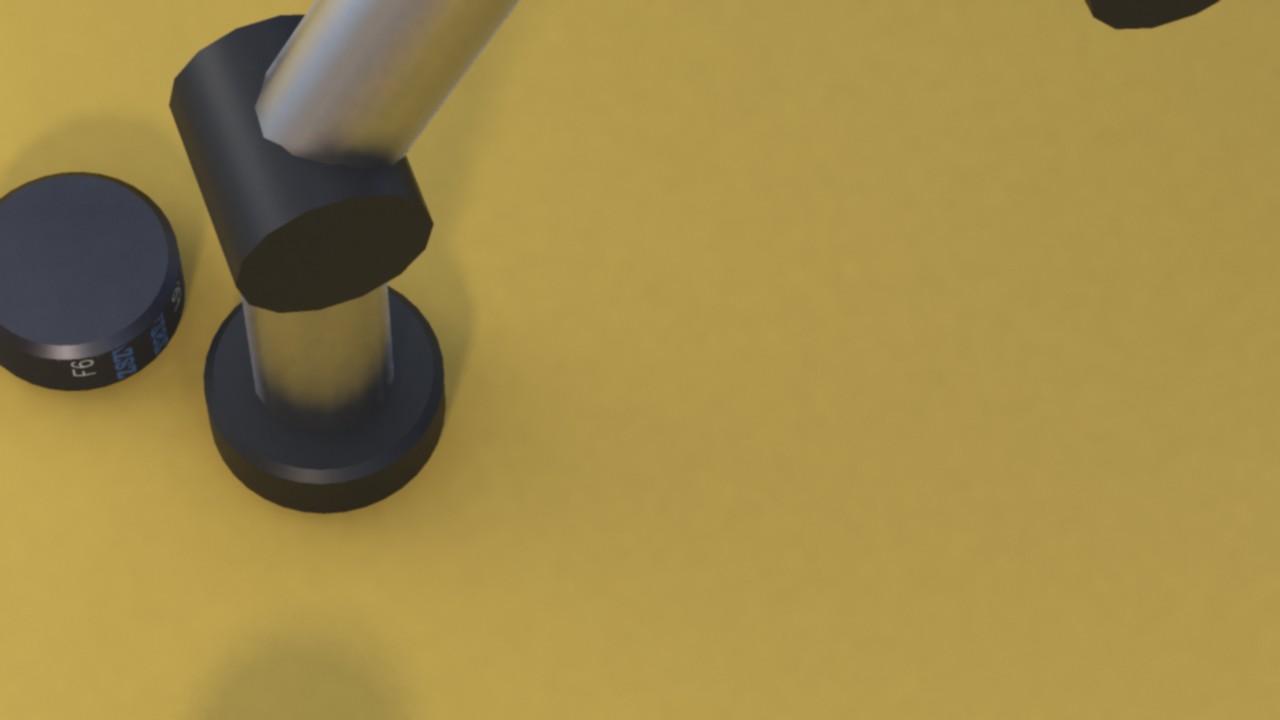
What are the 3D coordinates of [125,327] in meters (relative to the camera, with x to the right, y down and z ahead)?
(-0.201, -0.013, 1.338)

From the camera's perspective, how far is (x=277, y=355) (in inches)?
50.01

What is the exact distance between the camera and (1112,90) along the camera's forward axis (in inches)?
56.84

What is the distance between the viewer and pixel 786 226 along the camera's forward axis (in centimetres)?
140.9

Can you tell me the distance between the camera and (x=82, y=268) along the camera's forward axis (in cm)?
135.0

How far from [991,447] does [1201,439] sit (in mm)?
84

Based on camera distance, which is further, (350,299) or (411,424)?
(411,424)

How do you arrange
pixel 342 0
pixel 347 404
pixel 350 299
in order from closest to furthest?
pixel 342 0, pixel 350 299, pixel 347 404

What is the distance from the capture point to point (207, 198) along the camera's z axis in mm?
1182

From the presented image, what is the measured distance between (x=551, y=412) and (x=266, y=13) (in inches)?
8.79

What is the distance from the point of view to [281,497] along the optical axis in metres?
1.331

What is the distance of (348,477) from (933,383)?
24.0cm

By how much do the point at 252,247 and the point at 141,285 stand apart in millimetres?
204

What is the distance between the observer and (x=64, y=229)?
1.358m

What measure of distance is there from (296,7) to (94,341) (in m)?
0.195

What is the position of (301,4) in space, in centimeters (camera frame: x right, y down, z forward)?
(-14.3, -15.0, 145.2)

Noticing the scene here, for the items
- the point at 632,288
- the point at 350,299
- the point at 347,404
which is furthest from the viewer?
the point at 632,288

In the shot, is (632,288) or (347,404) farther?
(632,288)

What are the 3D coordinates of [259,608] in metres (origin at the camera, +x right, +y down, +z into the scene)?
(-0.147, 0.096, 1.323)

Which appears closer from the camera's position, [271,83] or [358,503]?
[271,83]

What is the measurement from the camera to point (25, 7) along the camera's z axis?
1447 mm

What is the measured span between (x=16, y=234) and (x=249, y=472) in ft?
0.448

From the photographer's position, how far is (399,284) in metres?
1.391
